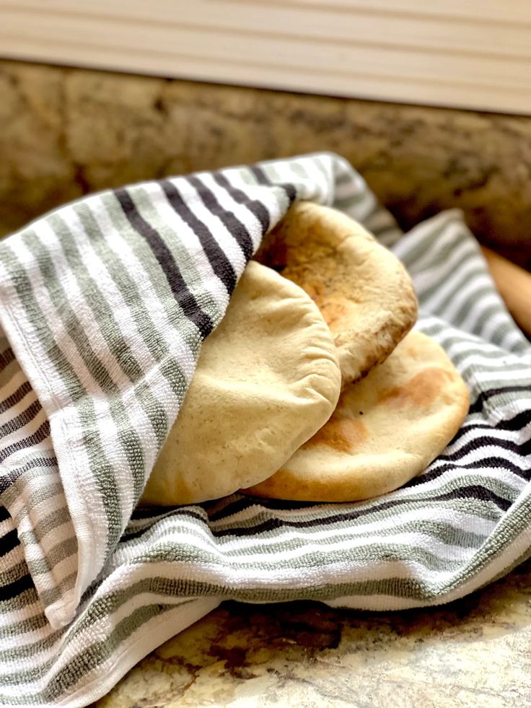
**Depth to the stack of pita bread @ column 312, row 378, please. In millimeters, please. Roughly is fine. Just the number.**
628

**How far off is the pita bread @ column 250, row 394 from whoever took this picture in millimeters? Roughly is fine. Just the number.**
628

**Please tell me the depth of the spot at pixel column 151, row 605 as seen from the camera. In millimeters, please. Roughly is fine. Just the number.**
590

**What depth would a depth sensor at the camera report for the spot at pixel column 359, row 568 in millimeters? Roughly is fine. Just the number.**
601

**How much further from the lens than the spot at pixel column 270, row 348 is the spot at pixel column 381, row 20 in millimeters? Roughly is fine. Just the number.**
157

